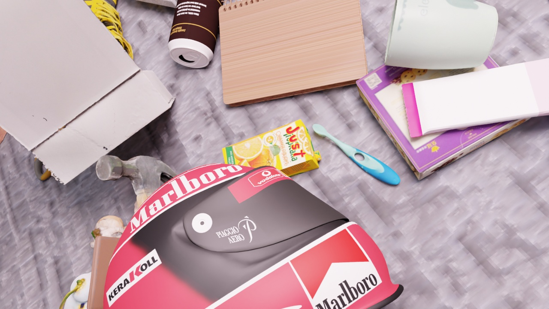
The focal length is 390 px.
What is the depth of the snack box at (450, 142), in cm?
47.9
